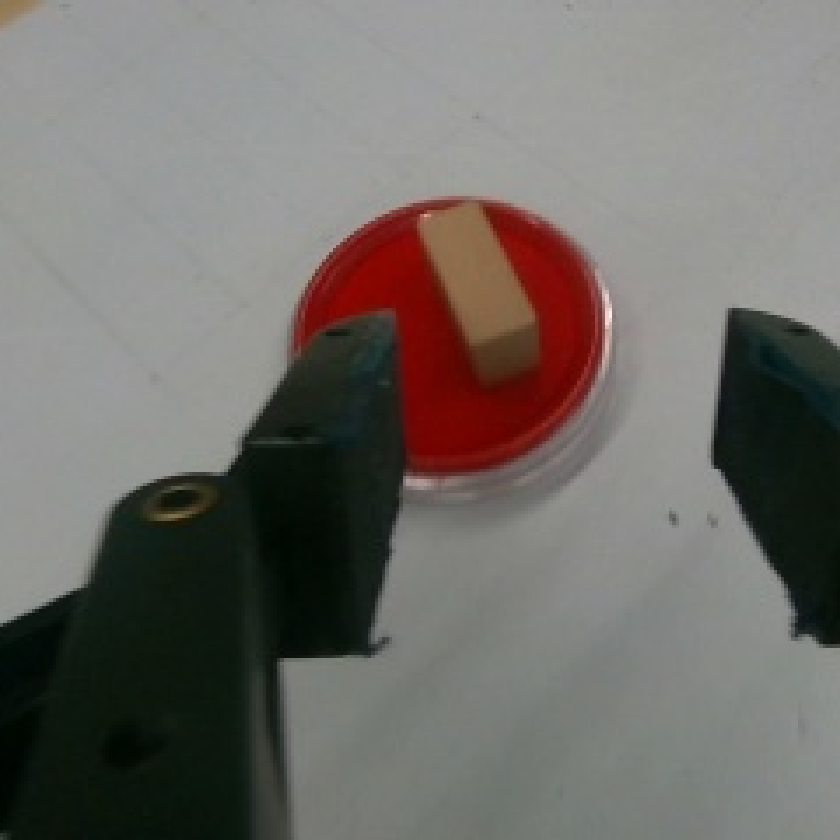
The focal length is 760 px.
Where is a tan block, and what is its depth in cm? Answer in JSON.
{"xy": [481, 288], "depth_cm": 16.1}
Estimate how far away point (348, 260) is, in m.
0.19
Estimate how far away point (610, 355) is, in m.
0.19
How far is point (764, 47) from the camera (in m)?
0.23
